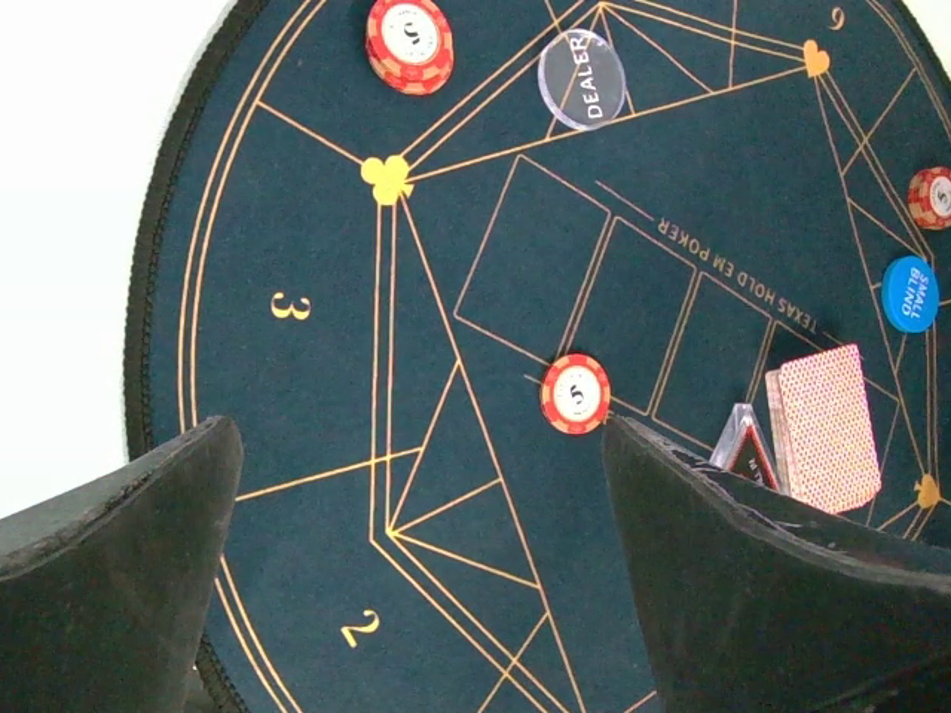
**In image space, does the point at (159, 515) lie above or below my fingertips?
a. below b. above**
a. below

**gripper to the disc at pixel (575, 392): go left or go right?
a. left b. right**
b. right

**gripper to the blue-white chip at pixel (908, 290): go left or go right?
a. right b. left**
a. right

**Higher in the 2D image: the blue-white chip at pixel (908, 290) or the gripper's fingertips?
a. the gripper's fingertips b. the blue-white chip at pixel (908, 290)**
b. the blue-white chip at pixel (908, 290)

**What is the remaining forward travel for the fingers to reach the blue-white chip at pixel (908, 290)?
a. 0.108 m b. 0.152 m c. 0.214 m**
c. 0.214 m

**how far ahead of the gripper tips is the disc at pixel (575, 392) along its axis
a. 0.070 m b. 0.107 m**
b. 0.107 m

